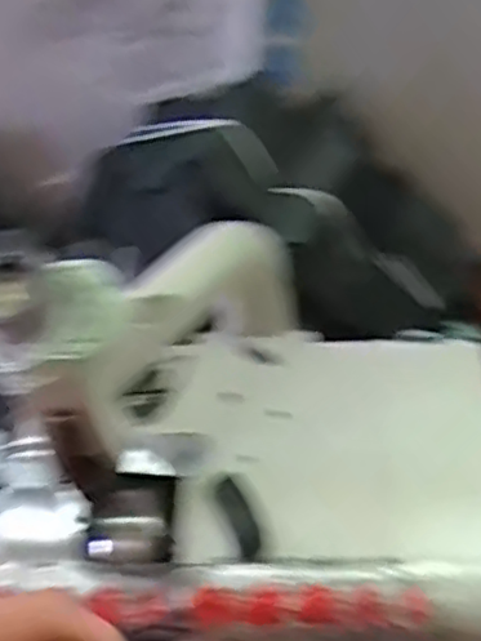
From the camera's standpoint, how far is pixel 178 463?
53.4 centimetres

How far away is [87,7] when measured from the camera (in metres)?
0.550

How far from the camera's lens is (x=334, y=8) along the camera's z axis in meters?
0.535

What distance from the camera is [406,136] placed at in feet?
2.081

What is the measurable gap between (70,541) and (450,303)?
1.366ft

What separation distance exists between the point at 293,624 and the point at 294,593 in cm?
1.9

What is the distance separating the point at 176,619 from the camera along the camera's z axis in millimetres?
474

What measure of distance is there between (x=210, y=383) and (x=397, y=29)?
0.281 meters

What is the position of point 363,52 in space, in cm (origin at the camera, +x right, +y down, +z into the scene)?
(8.7, -18.8, 56.8)

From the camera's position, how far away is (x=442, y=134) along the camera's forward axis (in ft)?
2.114

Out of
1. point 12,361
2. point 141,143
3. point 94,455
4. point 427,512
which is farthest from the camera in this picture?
point 141,143

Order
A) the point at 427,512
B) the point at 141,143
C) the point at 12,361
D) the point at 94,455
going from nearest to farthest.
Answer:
the point at 12,361 < the point at 94,455 < the point at 427,512 < the point at 141,143

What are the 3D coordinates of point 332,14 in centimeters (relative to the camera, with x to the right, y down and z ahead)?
(6.1, -20.2, 53.9)

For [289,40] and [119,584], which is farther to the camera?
[289,40]

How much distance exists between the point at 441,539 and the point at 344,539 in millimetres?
64

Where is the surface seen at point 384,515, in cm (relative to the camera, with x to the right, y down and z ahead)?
(9.7, 13.1, 52.2)

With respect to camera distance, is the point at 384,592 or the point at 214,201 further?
the point at 214,201

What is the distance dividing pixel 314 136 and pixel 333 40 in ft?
0.227

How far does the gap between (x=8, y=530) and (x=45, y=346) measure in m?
0.206

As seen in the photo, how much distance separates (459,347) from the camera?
1.883 ft

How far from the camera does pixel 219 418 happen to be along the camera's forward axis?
0.553 m

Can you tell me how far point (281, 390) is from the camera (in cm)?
56.6

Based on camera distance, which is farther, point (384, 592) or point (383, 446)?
point (383, 446)
